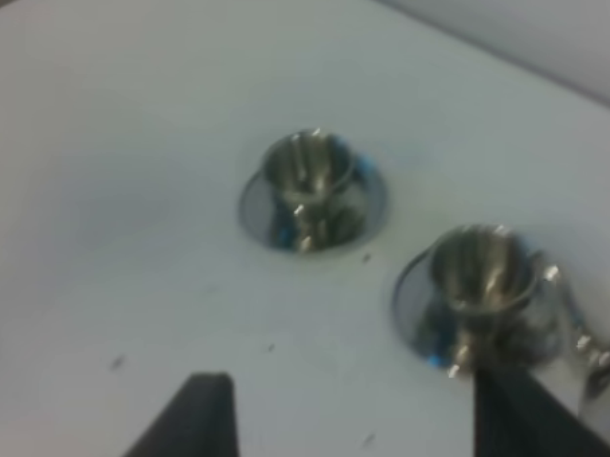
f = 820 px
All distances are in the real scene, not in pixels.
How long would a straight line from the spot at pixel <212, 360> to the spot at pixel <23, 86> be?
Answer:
Best guess: 33.0 cm.
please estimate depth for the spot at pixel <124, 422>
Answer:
I'd say 46.1 cm.
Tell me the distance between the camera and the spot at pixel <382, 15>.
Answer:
That's 69.0 cm.
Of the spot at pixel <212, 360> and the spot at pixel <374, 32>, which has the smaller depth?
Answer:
The nearer one is the spot at pixel <212, 360>.
